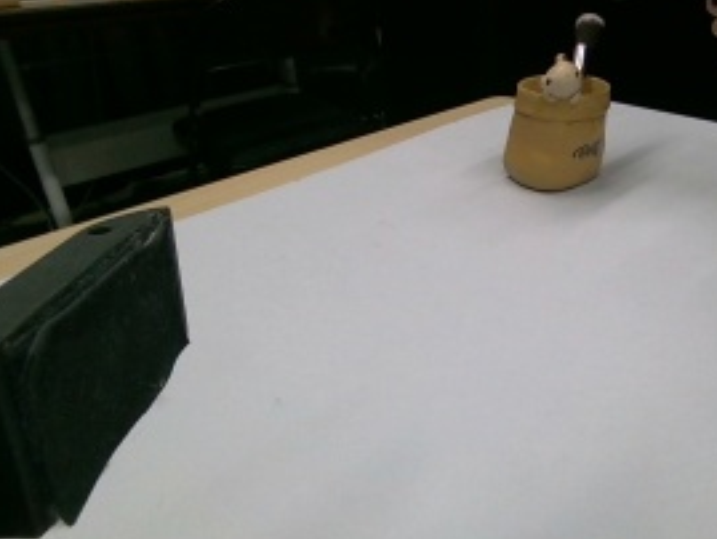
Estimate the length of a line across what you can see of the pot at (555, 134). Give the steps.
True span ~ 7.4 cm
Opposite edges: (549, 191), (560, 99)
Apparent span = sqrt((560 - 549)**2 + (191 - 99)**2) = 93 px
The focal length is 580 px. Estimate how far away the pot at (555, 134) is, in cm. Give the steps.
Depth = focal length * true span / apparent span = 580 * 7.4 / 93 = 46.2 cm
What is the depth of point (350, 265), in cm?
38.5
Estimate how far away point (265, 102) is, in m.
1.540
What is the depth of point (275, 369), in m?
0.296
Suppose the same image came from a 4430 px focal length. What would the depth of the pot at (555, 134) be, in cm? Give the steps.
Depth = focal length * true span / apparent span = 4430 * 7.4 / 93 = 352.5 cm
